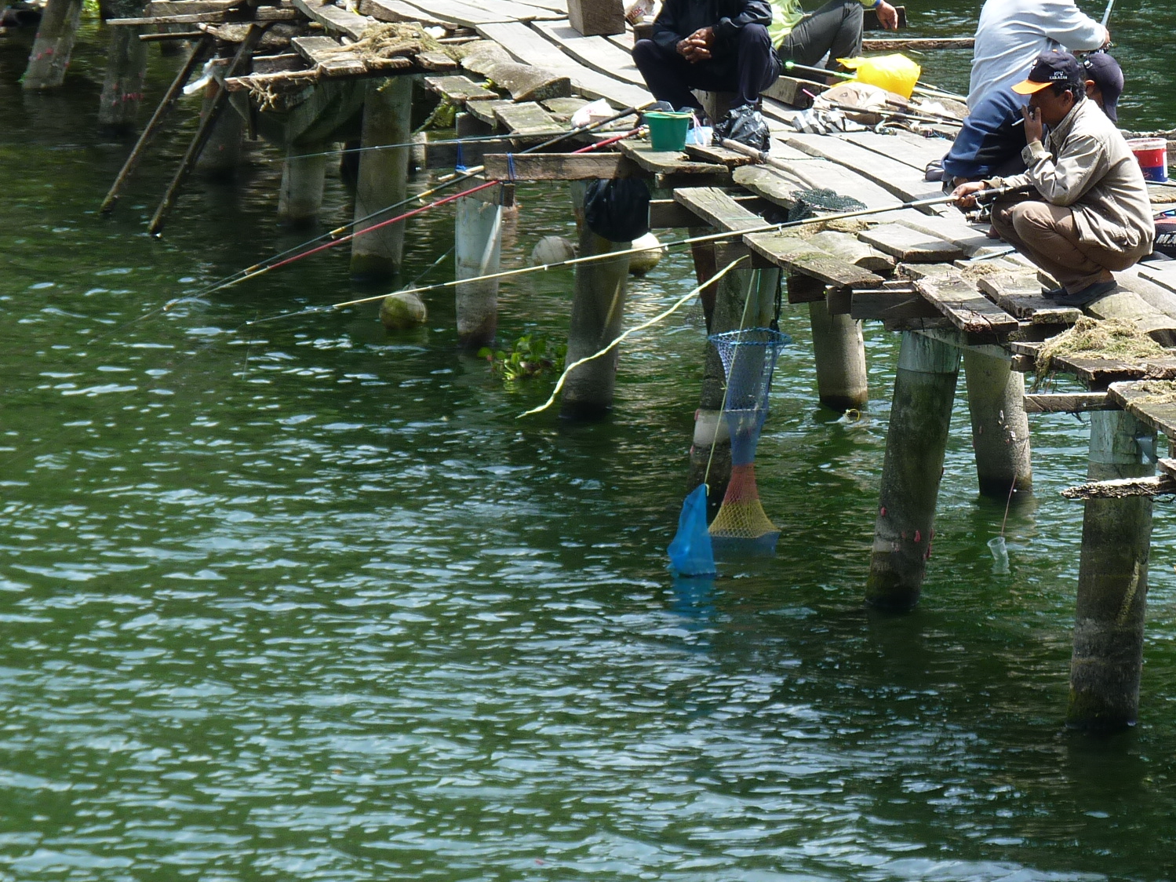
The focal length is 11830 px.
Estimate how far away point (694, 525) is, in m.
40.735
